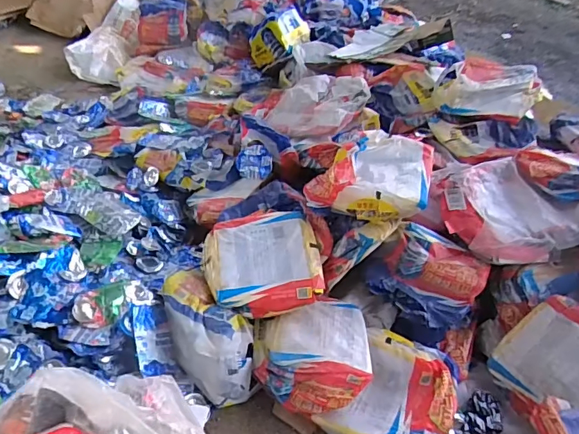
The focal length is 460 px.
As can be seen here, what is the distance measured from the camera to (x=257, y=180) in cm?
132.5

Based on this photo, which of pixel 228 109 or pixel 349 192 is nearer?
pixel 349 192

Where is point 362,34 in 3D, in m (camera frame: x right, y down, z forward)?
(0.290, -0.727, 1.849)

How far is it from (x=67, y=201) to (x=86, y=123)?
612 millimetres

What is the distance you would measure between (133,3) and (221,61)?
0.584 metres

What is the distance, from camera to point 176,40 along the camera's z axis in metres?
2.163

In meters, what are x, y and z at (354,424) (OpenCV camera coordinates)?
(0.125, 0.401, 0.899)

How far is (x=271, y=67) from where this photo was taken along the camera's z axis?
2049 mm

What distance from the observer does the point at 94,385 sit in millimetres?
373

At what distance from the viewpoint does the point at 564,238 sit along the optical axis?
3.261ft

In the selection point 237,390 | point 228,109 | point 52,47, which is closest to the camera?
point 237,390

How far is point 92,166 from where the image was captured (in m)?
1.470

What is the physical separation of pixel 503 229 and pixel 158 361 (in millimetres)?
795

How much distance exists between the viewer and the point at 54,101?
1.872 meters

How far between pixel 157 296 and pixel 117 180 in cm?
53.3

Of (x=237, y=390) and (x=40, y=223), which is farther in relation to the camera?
(x=40, y=223)

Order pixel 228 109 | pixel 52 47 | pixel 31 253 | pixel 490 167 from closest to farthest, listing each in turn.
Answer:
pixel 31 253 < pixel 490 167 < pixel 228 109 < pixel 52 47

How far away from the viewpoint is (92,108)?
1.801 metres

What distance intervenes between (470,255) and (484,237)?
0.167ft

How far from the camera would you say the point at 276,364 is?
0.923m

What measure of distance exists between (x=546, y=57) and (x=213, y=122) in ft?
6.315

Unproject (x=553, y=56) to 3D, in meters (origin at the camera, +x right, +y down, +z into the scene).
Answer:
(1.408, -0.854, 2.477)

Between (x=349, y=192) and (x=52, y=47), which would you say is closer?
(x=349, y=192)
